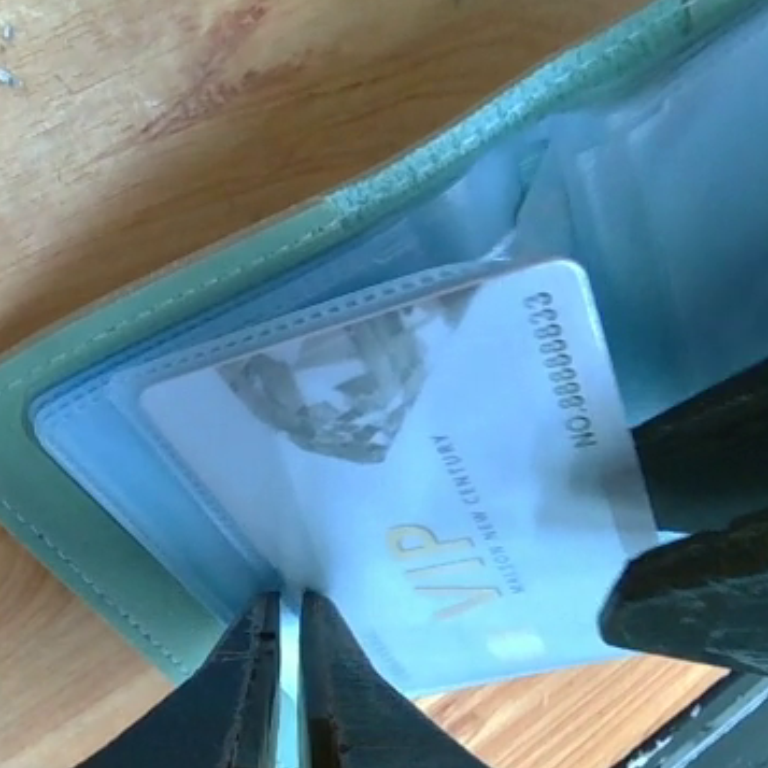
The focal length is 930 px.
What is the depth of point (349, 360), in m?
0.12
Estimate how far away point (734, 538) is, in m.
0.10
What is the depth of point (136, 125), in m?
0.11
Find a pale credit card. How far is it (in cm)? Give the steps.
Location: (401, 444)
Endpoints: (239, 539), (630, 445)
Span in pixels = sqrt((630 - 239)**2 + (539 - 445)**2) = 402 px
True span ~ 5.6 cm
Depth = focal length * true span / span in pixels = 930 * 5.6 / 402 = 13.0 cm
